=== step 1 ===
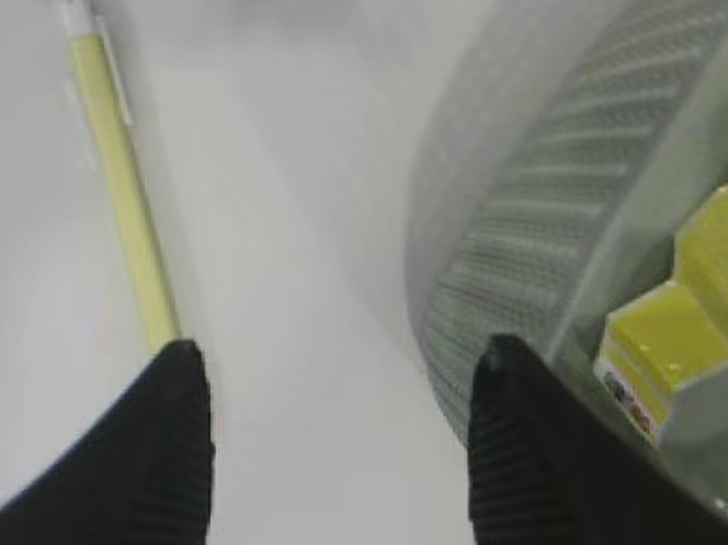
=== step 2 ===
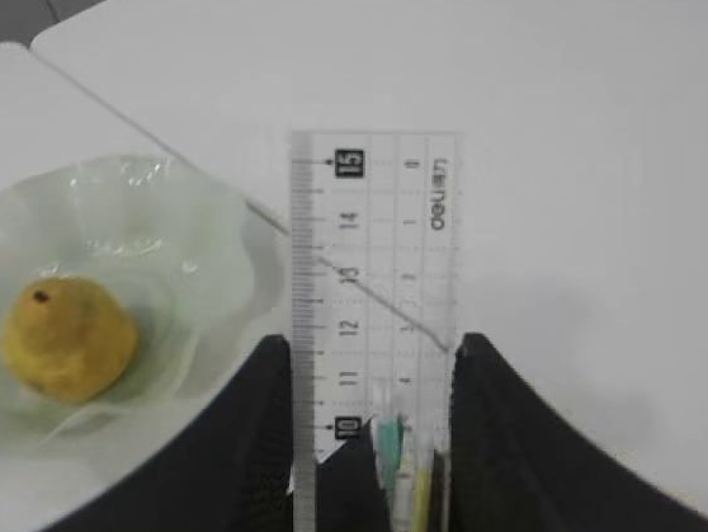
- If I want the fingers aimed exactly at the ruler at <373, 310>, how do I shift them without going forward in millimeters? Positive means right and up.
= 1, 11
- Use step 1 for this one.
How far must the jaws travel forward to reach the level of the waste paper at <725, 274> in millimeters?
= 164
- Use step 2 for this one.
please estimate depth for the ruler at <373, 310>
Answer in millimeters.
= 115
